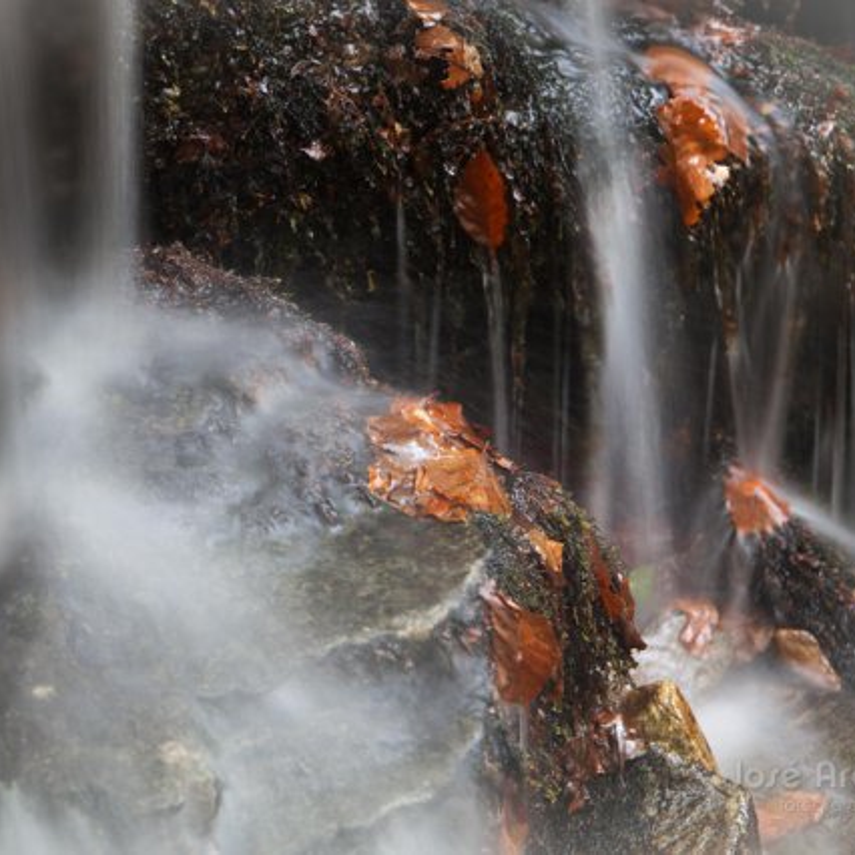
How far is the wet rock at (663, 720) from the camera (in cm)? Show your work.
Opposite edges: (665, 679), (712, 771)
Real size: about 32.6 cm
Size in the image = sqrt((712 - 665)^2 + (771 - 679)^2) = 103 px
Focal length: about 1050 px
Depth = focal length * real size / size in the image = 1050 * 32.6 / 103 = 332.3 cm
